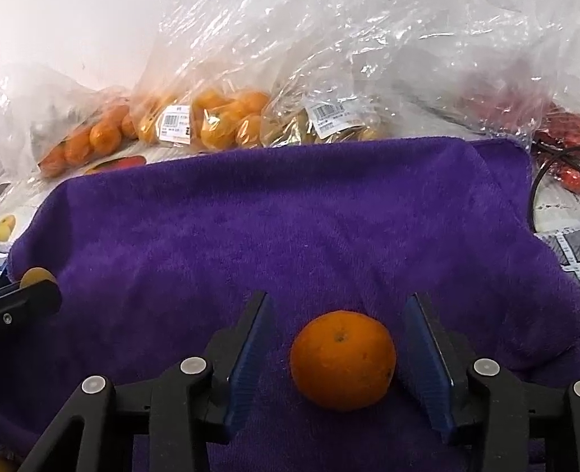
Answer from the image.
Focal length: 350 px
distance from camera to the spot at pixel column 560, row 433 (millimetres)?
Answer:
about 50 millimetres
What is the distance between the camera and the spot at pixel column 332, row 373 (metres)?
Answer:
about 0.12 metres
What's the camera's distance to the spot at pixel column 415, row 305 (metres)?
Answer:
about 0.10 metres
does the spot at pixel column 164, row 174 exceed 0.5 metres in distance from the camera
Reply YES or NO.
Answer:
NO
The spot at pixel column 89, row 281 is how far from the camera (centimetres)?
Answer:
about 21 centimetres
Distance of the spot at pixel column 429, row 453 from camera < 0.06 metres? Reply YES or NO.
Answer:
NO
